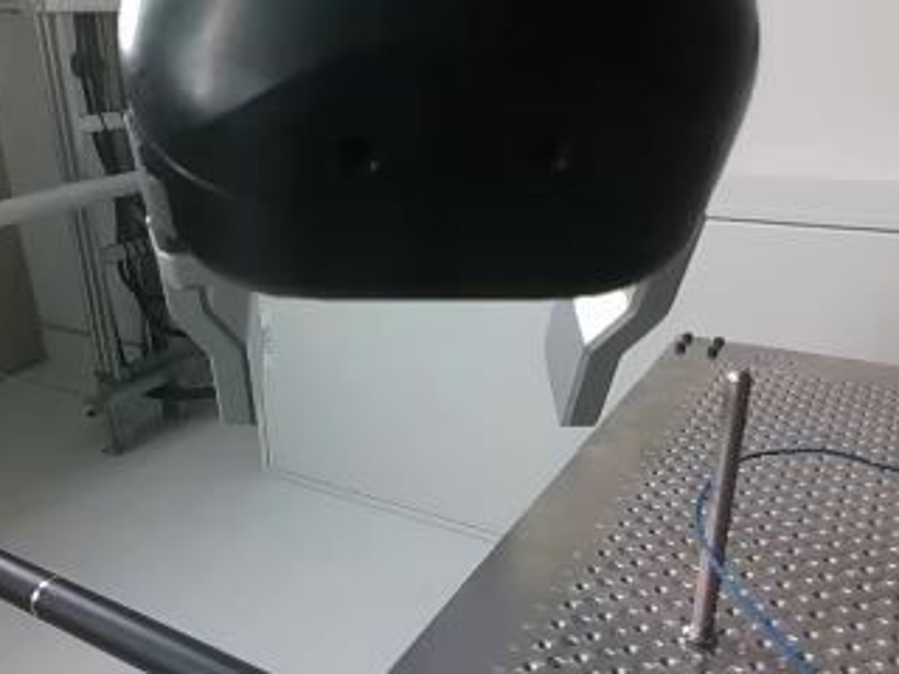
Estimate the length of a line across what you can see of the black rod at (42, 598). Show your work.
Physical size: about 2.9 cm
Endpoints: (34, 616), (53, 576)
Size in the image = sqrt((53 - 34)^2 + (616 - 576)^2) = 44 px
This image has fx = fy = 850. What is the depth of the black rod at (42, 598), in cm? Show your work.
Distance = focal length * physical size / size in the image = 850 * 2.9 / 44 = 56.0 cm
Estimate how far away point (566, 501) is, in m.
0.605
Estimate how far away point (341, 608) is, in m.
1.565
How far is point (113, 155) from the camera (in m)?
2.037
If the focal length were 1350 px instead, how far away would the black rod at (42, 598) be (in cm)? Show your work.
Distance = focal length * physical size / size in the image = 1350 * 2.9 / 44 = 89.0 cm
